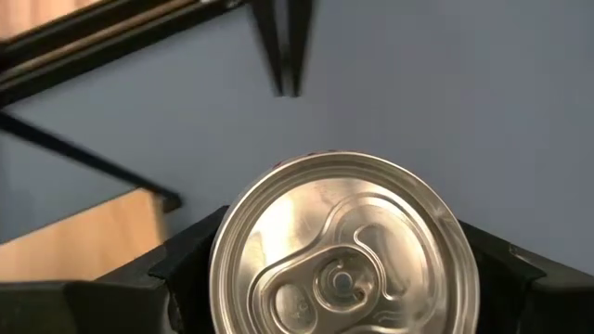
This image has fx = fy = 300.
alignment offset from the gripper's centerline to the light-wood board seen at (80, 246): left by 175 mm, down by 73 mm
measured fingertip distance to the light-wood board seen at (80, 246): 211 mm
